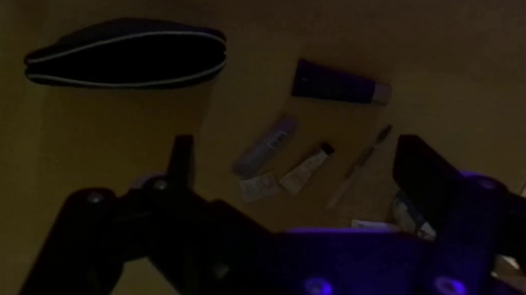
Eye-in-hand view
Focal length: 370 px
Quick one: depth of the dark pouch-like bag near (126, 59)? Somewhere near 32.5 cm.
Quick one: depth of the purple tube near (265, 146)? Somewhere near 48.2 cm.
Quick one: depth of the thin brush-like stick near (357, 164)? Somewhere near 50.2 cm.
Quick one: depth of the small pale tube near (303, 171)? Somewhere near 49.2 cm.
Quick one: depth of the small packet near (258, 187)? Somewhere near 49.7 cm.
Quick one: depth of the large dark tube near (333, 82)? Somewhere near 46.0 cm.
